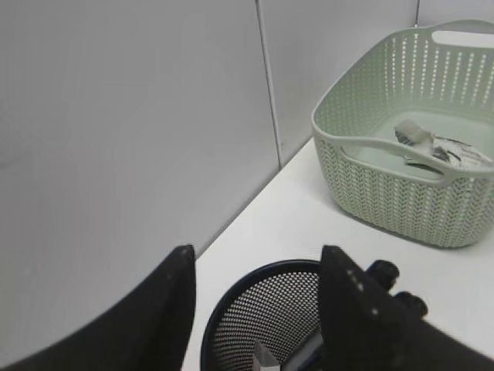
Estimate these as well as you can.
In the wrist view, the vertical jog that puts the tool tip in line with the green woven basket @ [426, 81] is 1.7 cm up.
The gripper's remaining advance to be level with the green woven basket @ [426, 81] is 33.5 cm.
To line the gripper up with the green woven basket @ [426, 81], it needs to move 19.5 cm right.
